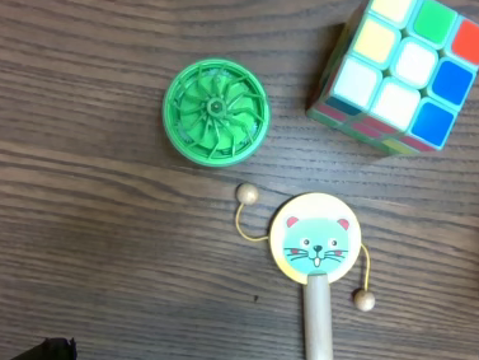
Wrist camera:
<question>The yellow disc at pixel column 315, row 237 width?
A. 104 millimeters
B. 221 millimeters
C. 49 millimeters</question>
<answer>C</answer>
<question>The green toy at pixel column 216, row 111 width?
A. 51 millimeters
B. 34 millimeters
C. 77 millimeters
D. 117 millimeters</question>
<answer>A</answer>
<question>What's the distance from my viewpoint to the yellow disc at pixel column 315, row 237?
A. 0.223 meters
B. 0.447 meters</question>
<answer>A</answer>
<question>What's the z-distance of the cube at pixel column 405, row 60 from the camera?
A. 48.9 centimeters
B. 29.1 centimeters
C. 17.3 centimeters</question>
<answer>C</answer>
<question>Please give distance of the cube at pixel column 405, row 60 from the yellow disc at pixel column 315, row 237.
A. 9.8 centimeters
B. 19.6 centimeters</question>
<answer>A</answer>
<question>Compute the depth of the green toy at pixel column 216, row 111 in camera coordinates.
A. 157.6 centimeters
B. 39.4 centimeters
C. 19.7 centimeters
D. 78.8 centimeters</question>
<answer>C</answer>
